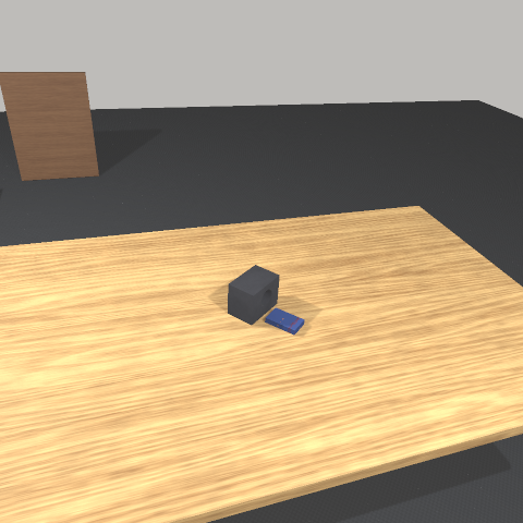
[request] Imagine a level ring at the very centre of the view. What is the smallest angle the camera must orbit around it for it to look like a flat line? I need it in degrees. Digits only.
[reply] 32
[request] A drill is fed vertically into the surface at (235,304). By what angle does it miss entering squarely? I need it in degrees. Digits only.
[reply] 90
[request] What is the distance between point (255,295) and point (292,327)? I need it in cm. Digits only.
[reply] 11
